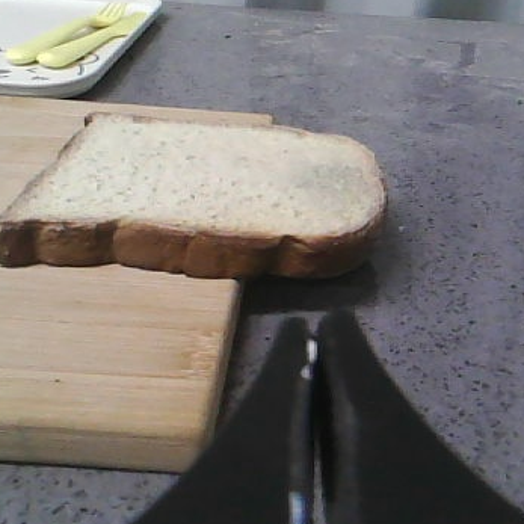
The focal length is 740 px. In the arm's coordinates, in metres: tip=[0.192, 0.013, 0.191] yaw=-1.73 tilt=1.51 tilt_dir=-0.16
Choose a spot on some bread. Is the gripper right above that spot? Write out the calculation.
Bread: pixel (201, 195)
Where the gripper would land: below the image
Error right in the image ~ -0.044 m
Error up in the image ~ 0.162 m
Image right, in the arm's axes = (cos(yaw), sin(yaw)) = (cos(-1.73), sin(-1.73)) = (-0.159, -0.987)
Image up, in the arm's axes = (-sin(yaw), cos(yaw)) = (0.987, -0.159)
Move = error right * image right + error up * image up = -0.044 * (-0.159, -0.987) + 0.162 * (0.987, -0.159) = (0.167, 0.018) m
Goal = tip + move = (0.192, 0.013) + (0.167, 0.018) = (0.359, 0.031) m
Distance to move = sqrt(0.167**2 + 0.018**2) = 0.168 m
Lined up (within 0.02 m)? 0.168 >= 0.02, so no
